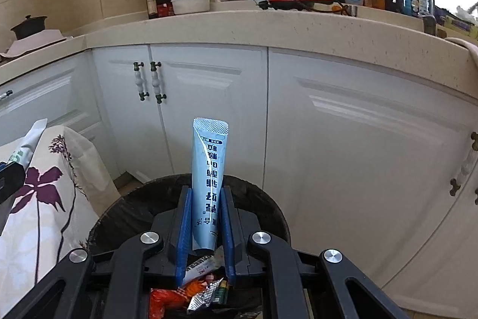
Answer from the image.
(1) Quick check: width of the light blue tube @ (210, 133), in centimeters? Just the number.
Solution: 1.6
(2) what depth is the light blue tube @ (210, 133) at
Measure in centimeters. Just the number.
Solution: 14.8
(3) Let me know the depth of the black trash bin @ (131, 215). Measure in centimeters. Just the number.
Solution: 35.1
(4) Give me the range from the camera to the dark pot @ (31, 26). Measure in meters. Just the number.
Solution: 0.754
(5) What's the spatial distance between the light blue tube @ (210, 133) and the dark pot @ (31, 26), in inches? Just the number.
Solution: 44.6
